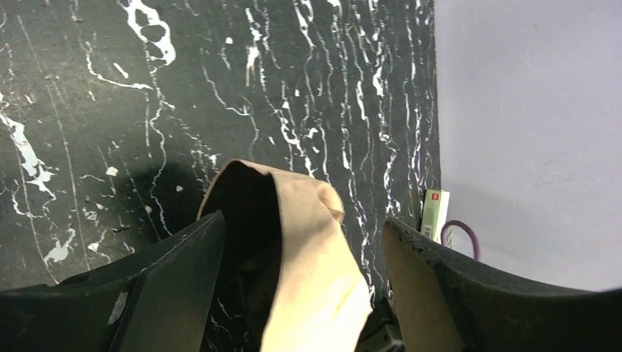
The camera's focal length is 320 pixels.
Distance from the spot at column 28, row 76 to the spot at column 570, row 142? Give it in centimeters.
=> 73.3 centimetres
Work out how far the spot at column 570, row 142 is from the camera's viewpoint. Give it in centimeters.
=> 55.8 centimetres
From this vantage point, how far off is the spot at column 565, row 336? Give it in centimeters.
=> 4.6 centimetres
How do the spot at column 114, row 234 and the spot at column 347, row 64 compare, which is closer to the camera?
=> The spot at column 114, row 234
So how far away from us is the spot at column 28, row 76 in this picture? Give it in centimeters.
=> 16.7 centimetres
